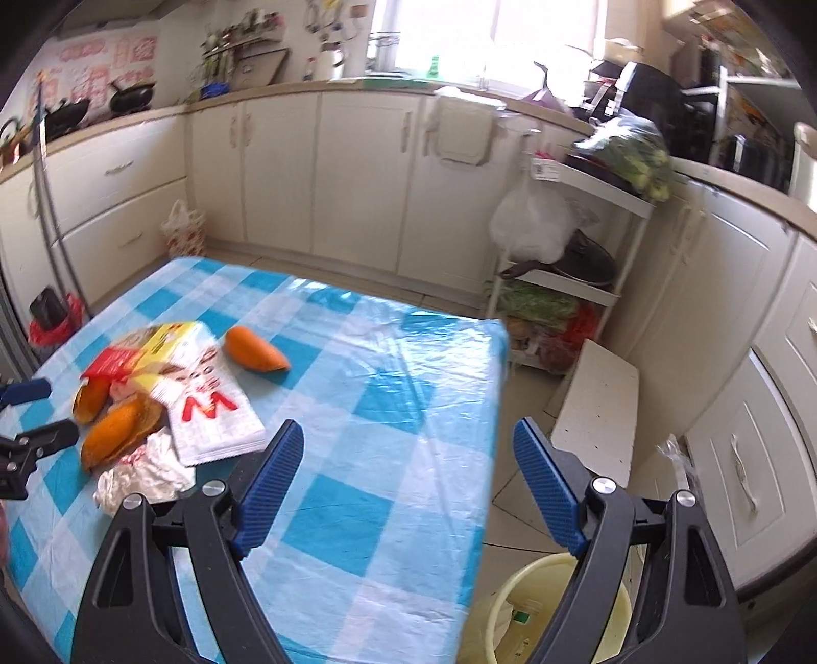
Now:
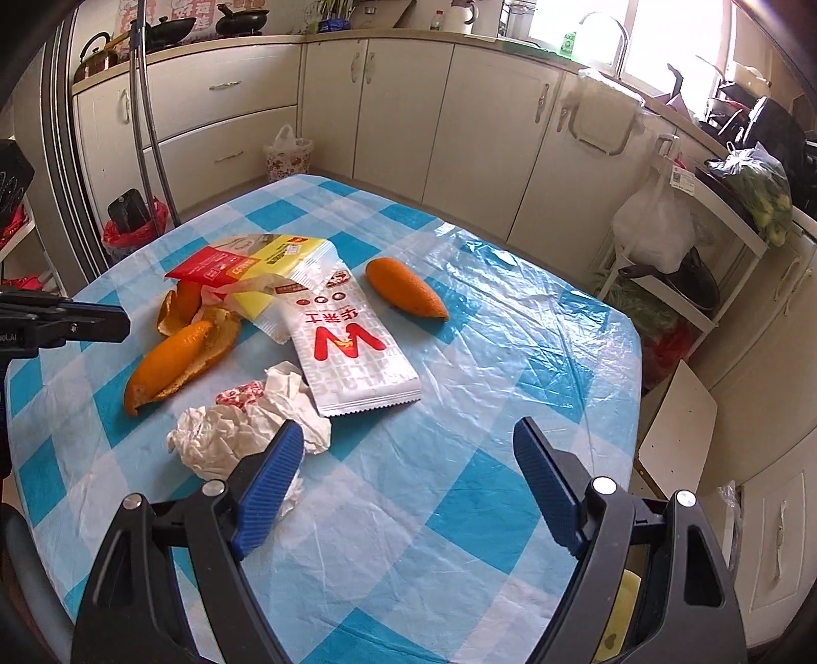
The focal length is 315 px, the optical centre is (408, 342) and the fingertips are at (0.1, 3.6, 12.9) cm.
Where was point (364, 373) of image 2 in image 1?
[218, 430]
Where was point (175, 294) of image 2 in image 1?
[86, 388]
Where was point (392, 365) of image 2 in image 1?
[241, 421]
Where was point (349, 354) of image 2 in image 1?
[209, 416]
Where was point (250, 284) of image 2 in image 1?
[143, 371]
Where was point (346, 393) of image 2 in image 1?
[201, 446]
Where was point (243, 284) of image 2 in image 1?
[137, 372]
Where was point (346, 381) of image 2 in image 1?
[202, 437]
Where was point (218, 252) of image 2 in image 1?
[115, 351]
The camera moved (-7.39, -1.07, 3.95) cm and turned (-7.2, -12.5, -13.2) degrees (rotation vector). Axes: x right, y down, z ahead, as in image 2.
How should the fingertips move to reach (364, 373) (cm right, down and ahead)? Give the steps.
Same point in image 1: (218, 430)
Lens distortion: too large to triangulate
Estimated depth: about 18.3 cm
Right of the camera = (x - centre x) * depth / focal length = (364 - 408) * 18.3 / 315 = -2.6 cm
Down from the camera = (y - centre y) * depth / focal length = (373 - 342) * 18.3 / 315 = 1.8 cm
From the fingertips = (right, down, depth) - fingertips = (-2.6, 1.8, 18.3) - (0.1, 3.6, 12.9) = (-2.7, -1.8, 5.4) cm
If I closed now, would that point be between the fingertips? no
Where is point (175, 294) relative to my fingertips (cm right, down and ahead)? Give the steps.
Same point in image 1: (86, 388)
Lens distortion: too large to triangulate
Estimated depth: about 18.7 cm
Right of the camera: about -17.5 cm
Down from the camera: about -3.6 cm
From the fingertips = (right, down, depth) - fingertips = (-17.5, -3.6, 18.7) - (0.1, 3.6, 12.9) = (-17.6, -7.2, 5.8) cm
If I closed now, would that point be between the fingertips? no
